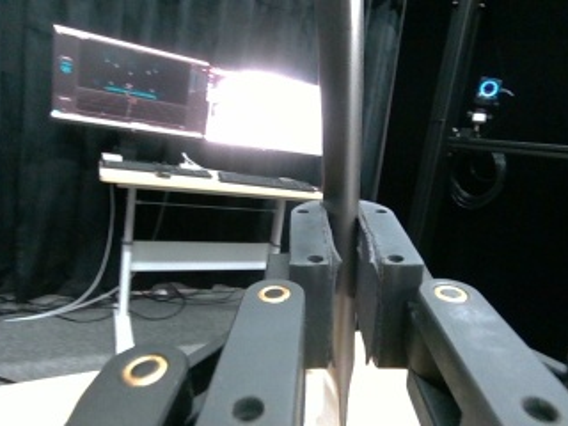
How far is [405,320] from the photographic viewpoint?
0.077 metres

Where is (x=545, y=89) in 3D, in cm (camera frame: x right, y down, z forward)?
(84.3, -39.7, 119.5)

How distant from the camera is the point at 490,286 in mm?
1306

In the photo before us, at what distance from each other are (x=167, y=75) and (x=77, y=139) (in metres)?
0.516

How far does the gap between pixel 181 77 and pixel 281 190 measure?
67.5 centimetres

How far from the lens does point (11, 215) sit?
69.27 inches

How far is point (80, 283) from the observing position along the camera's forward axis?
6.270ft

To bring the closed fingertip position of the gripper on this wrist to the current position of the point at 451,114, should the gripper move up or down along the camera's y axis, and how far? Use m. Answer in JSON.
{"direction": "up", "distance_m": 0.369}

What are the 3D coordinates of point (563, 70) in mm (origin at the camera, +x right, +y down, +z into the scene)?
(871, -445, 1154)

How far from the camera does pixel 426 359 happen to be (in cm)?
6.8

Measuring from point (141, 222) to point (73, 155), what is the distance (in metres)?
0.424

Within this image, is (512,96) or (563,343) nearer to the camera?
(563,343)

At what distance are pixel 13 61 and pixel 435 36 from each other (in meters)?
1.710

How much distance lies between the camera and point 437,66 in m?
1.402

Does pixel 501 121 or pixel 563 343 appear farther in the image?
pixel 501 121

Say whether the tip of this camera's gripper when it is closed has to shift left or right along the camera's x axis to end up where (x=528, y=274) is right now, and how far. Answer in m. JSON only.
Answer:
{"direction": "right", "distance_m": 0.772}

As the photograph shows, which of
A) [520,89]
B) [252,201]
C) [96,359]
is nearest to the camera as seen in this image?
[520,89]

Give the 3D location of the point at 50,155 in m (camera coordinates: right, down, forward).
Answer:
(-1.037, -0.256, 1.753)

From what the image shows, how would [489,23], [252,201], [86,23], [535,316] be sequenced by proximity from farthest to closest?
[252,201] > [86,23] > [489,23] > [535,316]

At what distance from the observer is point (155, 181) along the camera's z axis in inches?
54.84

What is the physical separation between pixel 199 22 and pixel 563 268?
1839 mm

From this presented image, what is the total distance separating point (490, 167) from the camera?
135.3 cm

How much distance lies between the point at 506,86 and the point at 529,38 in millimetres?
160

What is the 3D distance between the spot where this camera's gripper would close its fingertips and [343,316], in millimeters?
23

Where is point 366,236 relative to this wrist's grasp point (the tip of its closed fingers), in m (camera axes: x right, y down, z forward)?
(0.005, -0.002, -0.024)

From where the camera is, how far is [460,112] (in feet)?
4.583

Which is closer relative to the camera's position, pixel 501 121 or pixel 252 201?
pixel 501 121
